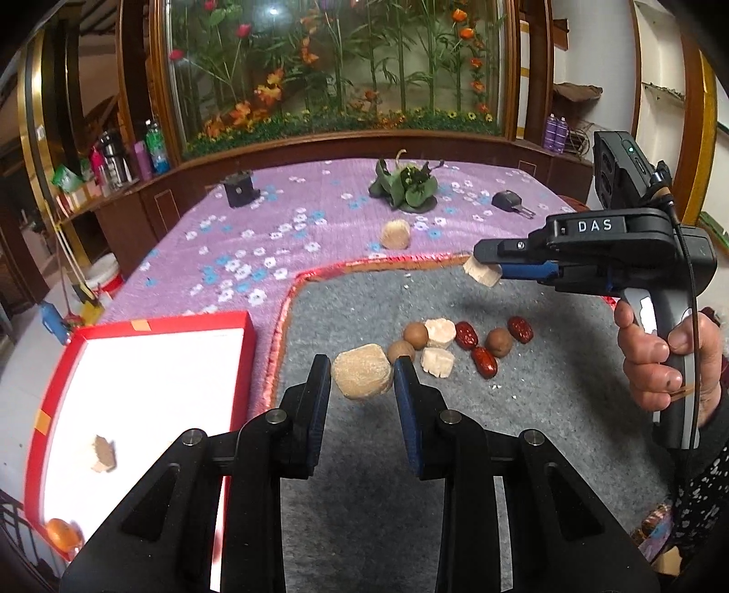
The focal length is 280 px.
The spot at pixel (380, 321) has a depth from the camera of 26.7cm.
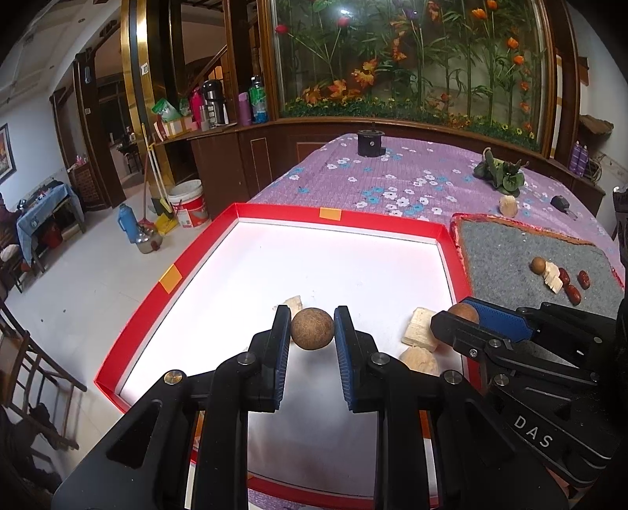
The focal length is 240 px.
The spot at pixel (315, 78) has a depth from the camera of 119.0cm.
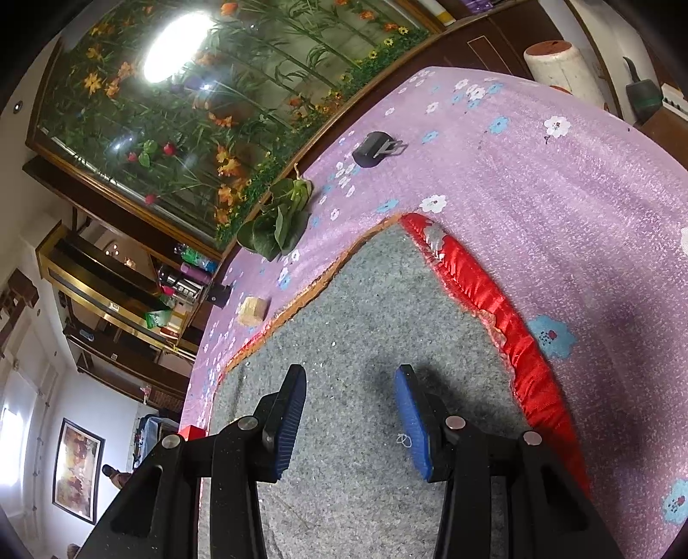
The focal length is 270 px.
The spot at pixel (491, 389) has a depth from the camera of 9.5cm.
